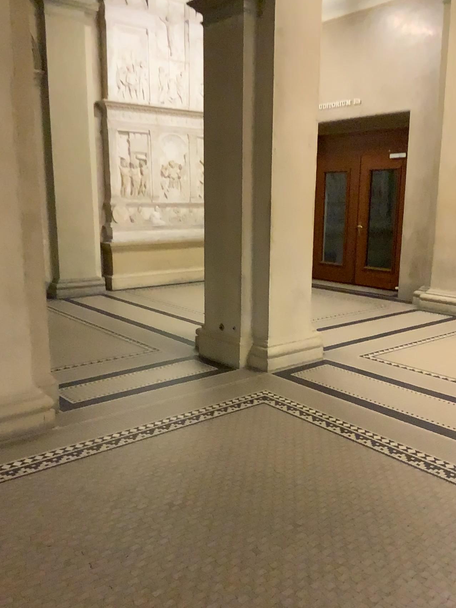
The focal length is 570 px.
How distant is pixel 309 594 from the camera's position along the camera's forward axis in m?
2.18

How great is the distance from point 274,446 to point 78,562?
4.79ft

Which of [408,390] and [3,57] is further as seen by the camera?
[408,390]

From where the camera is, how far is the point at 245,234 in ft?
16.1

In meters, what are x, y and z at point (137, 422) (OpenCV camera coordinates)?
(-0.60, 0.79, 3.81)

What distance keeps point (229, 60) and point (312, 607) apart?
407 cm

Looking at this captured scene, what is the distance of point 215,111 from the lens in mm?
4887

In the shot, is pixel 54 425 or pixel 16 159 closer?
pixel 16 159

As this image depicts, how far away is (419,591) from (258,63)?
4000 millimetres

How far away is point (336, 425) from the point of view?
3804 mm

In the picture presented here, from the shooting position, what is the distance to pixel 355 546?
2.48 m

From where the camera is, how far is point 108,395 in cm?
430

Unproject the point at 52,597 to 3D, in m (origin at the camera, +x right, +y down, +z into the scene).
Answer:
(-0.67, 1.11, 2.16)

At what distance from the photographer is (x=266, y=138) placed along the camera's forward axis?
15.7ft

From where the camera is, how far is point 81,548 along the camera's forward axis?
246cm

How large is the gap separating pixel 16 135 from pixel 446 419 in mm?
3333

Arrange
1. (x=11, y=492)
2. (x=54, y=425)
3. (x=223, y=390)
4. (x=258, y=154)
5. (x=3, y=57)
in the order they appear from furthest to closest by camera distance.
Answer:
(x=258, y=154) > (x=223, y=390) > (x=54, y=425) > (x=3, y=57) > (x=11, y=492)

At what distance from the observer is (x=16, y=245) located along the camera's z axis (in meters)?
3.59

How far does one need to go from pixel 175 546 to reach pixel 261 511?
0.49 metres

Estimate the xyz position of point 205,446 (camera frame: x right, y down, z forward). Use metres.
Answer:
(-0.14, 0.87, 3.48)

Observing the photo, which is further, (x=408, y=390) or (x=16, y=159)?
(x=408, y=390)

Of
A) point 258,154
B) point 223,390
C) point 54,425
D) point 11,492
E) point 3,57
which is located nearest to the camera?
point 11,492

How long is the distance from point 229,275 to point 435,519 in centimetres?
280
